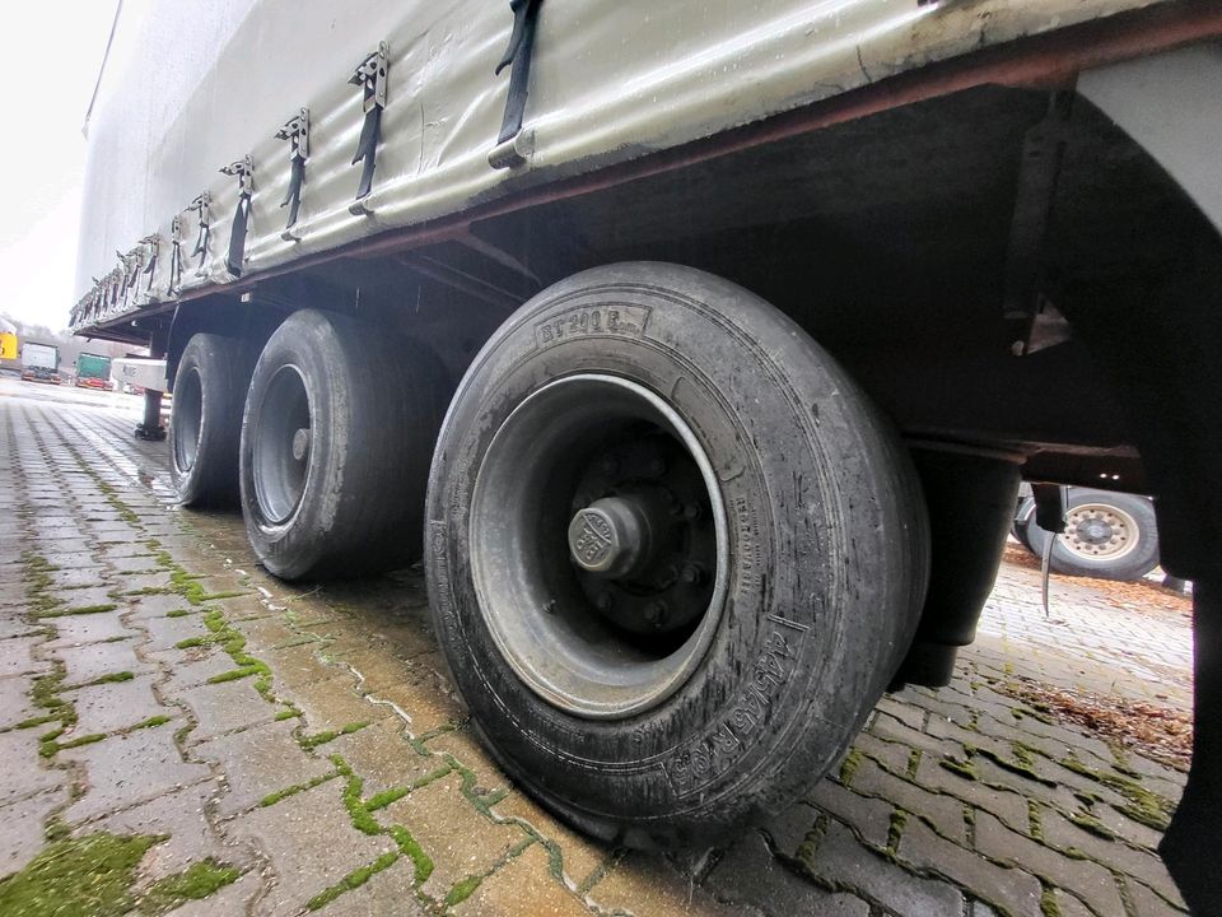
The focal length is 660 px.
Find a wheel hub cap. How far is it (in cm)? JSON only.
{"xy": [609, 536], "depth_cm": 100.6}
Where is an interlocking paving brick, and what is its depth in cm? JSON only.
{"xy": [130, 771], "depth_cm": 93.1}
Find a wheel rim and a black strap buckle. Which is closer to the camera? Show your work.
Wheel rim: pixel (600, 545), depth ≈ 100.9 cm
Black strap buckle: pixel (373, 115), depth ≈ 132.5 cm
Depths: 100.9 < 132.5
Closer: wheel rim
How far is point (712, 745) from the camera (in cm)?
81.7
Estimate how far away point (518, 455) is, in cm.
110.3
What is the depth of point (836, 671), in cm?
76.8
